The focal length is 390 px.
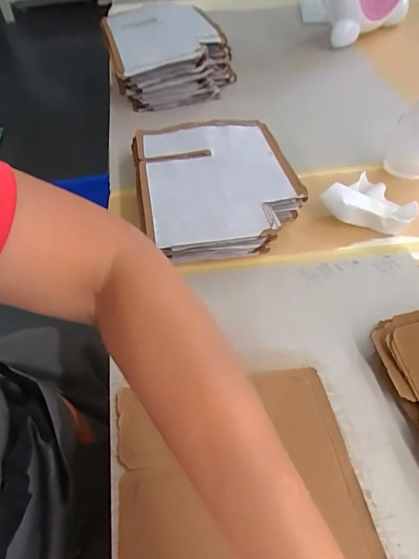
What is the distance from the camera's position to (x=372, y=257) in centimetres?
46.9

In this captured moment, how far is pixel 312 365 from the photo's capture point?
15.02 inches

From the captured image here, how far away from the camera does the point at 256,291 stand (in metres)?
0.449

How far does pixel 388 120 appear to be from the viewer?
0.702 m

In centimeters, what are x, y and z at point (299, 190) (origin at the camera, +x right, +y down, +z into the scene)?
(10.6, -10.4, 48.0)

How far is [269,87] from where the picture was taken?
79.5 cm

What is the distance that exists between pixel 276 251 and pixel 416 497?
11.19 inches

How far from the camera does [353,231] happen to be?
50.5 cm

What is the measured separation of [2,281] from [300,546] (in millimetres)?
209

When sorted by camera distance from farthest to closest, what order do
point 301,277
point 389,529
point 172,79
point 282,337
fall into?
point 172,79 > point 301,277 > point 282,337 > point 389,529

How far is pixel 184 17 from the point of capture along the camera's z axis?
0.737 m

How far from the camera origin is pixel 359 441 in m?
0.335

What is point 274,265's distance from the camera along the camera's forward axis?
1.550 feet

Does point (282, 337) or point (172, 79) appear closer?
point (282, 337)

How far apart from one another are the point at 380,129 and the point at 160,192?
0.480 m

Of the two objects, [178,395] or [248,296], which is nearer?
[178,395]

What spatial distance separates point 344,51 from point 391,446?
0.770 meters

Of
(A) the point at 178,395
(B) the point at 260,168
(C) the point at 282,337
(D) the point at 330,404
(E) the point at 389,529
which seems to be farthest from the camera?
(B) the point at 260,168

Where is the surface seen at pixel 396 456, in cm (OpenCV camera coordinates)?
(15.5, 14.7, 32.6)

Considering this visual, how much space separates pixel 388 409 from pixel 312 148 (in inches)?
27.33

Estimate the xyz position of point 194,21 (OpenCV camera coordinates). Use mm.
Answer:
(-29, -461, 734)

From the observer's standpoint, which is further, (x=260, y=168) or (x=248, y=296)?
(x=260, y=168)

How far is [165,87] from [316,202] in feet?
1.161
